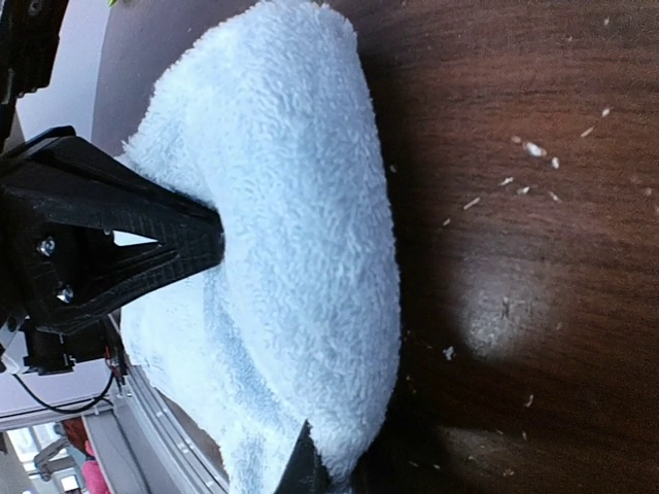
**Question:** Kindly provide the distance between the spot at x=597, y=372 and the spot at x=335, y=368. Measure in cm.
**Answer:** 5.4

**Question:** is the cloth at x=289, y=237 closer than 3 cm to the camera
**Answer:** No.

